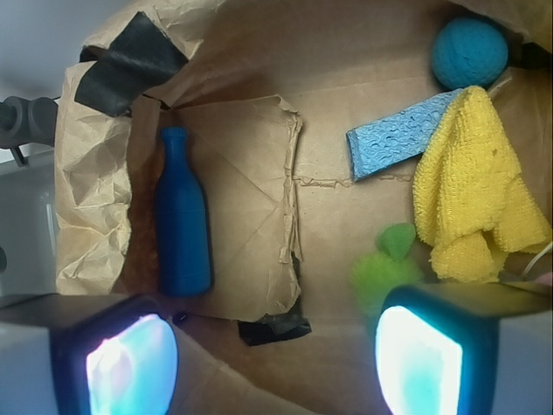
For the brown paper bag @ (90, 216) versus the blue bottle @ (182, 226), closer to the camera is the brown paper bag.
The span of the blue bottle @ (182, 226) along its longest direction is 11.0cm.
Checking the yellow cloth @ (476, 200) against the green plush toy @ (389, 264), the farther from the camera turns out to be the green plush toy.
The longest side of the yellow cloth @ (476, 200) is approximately 7.9cm.
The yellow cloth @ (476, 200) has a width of 5.5cm.
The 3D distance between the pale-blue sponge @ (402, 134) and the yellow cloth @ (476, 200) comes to 5.1cm.
